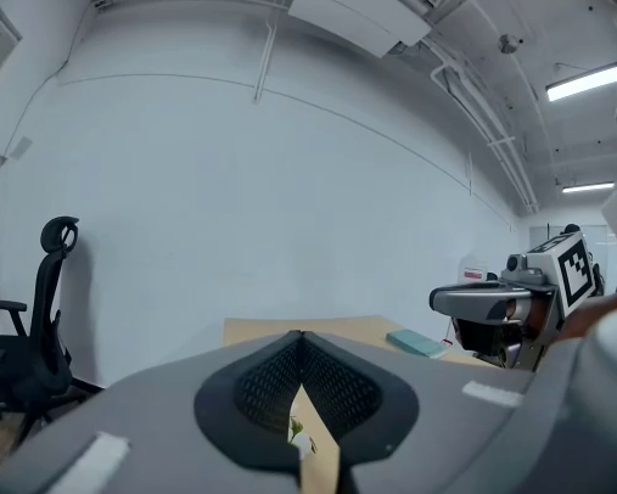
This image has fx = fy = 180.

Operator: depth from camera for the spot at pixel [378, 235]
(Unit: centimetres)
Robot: Roughly 122.6 cm.
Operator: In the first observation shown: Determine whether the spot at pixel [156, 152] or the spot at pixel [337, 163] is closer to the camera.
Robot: The spot at pixel [156, 152].
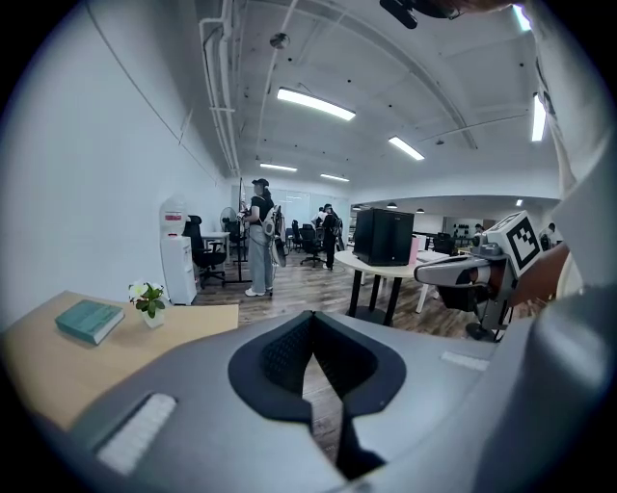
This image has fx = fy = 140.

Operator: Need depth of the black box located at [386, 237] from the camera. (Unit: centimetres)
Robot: Roughly 114.3 cm.
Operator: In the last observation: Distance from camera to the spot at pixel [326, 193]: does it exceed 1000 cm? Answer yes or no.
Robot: No.
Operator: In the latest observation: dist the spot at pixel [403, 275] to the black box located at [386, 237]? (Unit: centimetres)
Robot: Roughly 34.6 cm.
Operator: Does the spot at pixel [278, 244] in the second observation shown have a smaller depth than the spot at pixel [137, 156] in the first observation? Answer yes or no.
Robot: No.
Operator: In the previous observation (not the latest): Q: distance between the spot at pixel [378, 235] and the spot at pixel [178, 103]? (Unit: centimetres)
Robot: Roughly 149.3 cm.
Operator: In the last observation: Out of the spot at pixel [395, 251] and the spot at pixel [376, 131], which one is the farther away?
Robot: The spot at pixel [376, 131].
